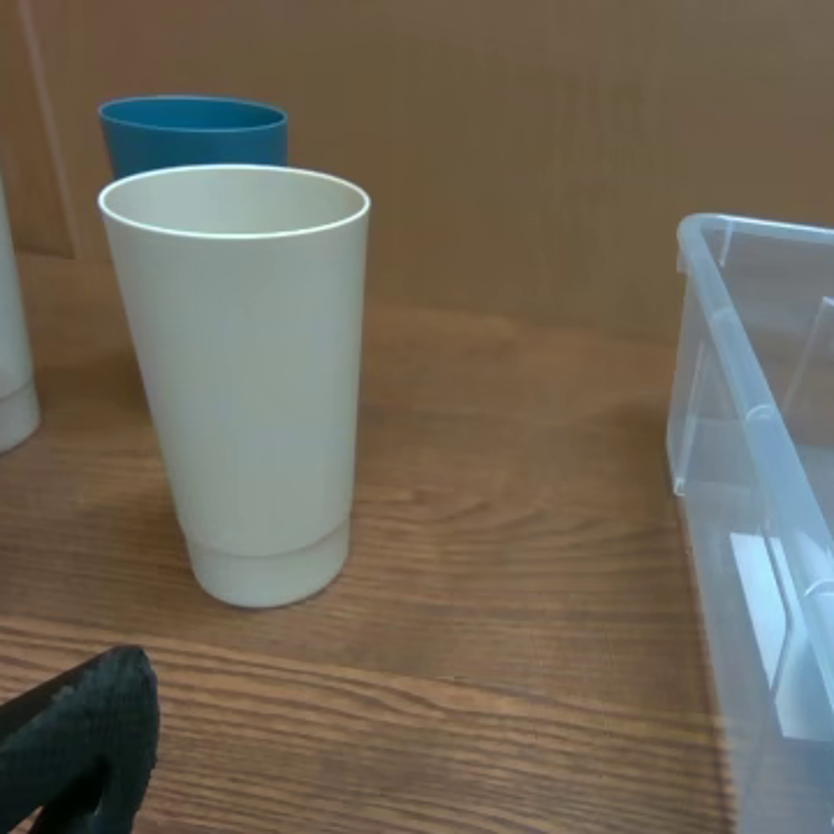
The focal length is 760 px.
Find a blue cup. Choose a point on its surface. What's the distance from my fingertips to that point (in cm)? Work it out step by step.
Where the fingertips would meet: at (524, 685), depth: about 9.5 cm
Blue cup: at (221, 135), depth: about 34.9 cm
Forward = object depth - fingertip depth = 34.9 - 9.5 = 25.4 cm
Right of the fingertips: about -14.4 cm
Down from the fingertips: about -16.6 cm
Distance = sqrt(forward^2 + right^2 + down^2) = sqrt(25.4^2 + (-14.4)^2 + (-16.6)^2) = 33.6 cm
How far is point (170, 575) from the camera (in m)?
0.332
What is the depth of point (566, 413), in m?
0.496
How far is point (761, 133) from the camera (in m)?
0.530
